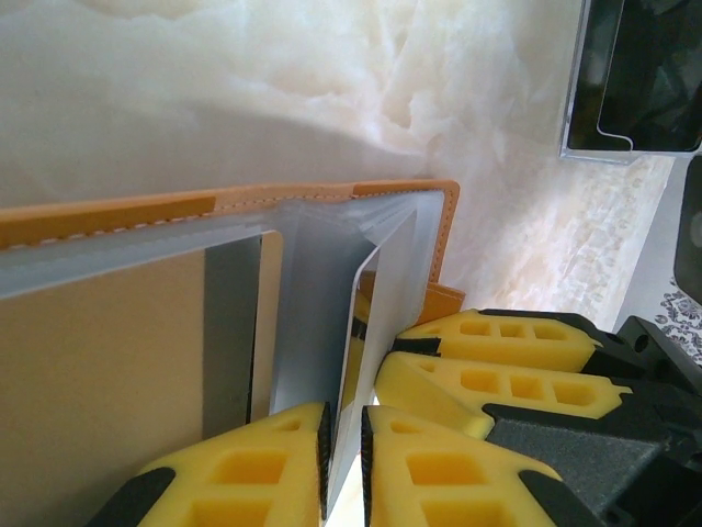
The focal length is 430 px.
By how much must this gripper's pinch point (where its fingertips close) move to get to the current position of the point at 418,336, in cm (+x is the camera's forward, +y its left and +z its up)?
(4.6, -2.3, 1.2)

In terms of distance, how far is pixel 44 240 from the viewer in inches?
2.35

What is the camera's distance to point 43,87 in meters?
0.062

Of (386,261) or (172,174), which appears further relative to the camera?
(386,261)

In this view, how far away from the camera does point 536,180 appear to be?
0.692 ft

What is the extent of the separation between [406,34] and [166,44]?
6.6cm

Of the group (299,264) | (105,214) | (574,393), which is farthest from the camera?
(574,393)

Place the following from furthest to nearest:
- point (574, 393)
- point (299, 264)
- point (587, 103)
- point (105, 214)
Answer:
1. point (587, 103)
2. point (574, 393)
3. point (299, 264)
4. point (105, 214)

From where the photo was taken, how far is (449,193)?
0.152 metres

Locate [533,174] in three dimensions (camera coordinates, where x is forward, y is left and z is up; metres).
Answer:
(0.205, -0.091, 0.044)

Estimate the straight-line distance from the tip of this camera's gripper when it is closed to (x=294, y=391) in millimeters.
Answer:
14

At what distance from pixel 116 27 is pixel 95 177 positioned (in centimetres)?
2.3

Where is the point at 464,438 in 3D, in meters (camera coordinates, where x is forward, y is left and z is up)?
(0.073, -0.021, -0.029)

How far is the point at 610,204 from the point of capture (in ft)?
1.120

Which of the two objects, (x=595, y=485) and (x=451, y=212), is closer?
(x=595, y=485)

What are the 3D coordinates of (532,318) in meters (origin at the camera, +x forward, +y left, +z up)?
(0.148, -0.065, -0.018)

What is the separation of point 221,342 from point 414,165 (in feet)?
0.285

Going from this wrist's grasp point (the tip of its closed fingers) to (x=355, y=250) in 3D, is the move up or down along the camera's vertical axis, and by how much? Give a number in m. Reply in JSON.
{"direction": "up", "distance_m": 0.038}

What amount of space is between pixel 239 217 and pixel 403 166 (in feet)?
0.196

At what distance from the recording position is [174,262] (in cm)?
6.2

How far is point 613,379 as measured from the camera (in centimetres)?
11.5

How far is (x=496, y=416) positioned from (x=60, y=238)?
95 mm

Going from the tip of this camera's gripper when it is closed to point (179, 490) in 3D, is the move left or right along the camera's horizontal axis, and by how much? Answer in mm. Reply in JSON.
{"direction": "left", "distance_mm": 23}

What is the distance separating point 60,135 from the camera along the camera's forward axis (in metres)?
0.066

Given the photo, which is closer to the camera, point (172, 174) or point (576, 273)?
point (172, 174)

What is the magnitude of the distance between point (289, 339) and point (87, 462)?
4.5cm

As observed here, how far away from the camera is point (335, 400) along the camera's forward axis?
0.095m
